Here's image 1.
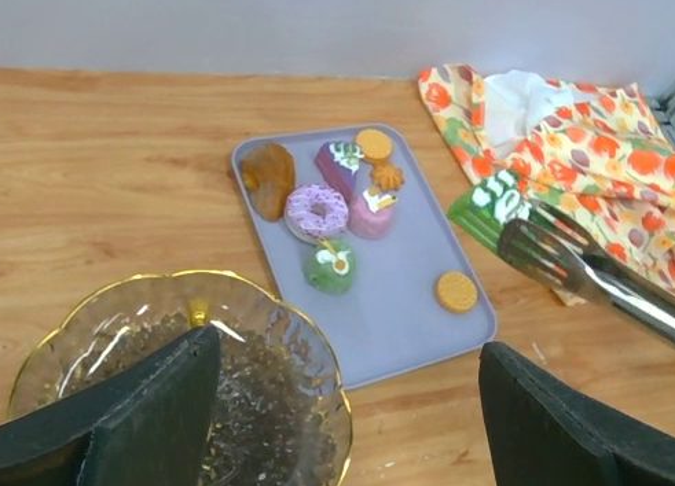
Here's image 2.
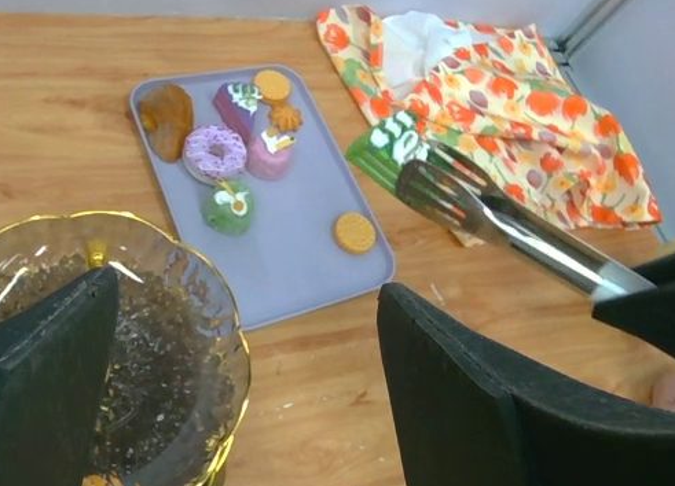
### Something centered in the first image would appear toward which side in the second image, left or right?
Left.

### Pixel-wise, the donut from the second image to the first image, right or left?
Right.

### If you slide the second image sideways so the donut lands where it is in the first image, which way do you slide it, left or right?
Right.

